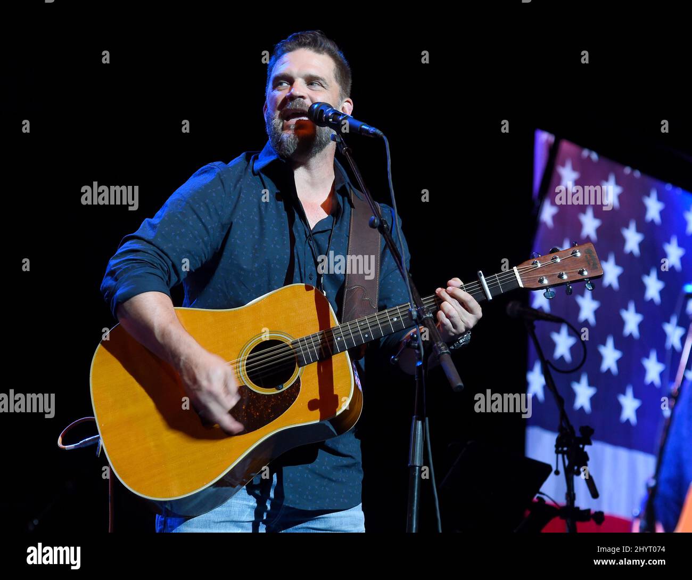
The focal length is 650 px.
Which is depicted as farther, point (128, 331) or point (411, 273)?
point (411, 273)

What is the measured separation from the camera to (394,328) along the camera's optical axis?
2.79 meters

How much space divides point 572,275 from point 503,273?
0.30 meters

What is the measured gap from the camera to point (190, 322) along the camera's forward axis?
261 centimetres

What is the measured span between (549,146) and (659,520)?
325 cm

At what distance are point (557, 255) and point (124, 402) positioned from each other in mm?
1918

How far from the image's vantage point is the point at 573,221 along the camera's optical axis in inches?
221

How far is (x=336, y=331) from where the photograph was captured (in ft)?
8.79

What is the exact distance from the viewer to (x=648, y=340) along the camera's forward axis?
5738 millimetres

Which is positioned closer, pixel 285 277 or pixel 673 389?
pixel 285 277

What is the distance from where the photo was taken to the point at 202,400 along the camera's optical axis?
239cm

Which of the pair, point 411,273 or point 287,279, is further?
point 411,273

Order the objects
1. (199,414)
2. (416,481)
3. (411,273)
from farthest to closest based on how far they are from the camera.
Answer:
(411,273), (199,414), (416,481)

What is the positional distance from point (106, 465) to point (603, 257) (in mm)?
4225

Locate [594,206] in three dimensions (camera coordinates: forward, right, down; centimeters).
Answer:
(569, 216, -72)

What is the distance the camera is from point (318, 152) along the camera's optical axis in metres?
3.13

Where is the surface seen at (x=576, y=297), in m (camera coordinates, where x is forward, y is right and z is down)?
(5.52, 1.95, 0.06)

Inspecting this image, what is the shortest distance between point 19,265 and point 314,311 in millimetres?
2382

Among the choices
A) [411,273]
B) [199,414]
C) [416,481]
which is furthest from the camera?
[411,273]

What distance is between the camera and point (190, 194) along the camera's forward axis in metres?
2.74

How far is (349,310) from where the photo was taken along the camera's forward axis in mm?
2877

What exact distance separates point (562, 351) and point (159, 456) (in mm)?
3918

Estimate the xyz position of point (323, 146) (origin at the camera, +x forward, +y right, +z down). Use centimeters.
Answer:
(312, -11, -69)
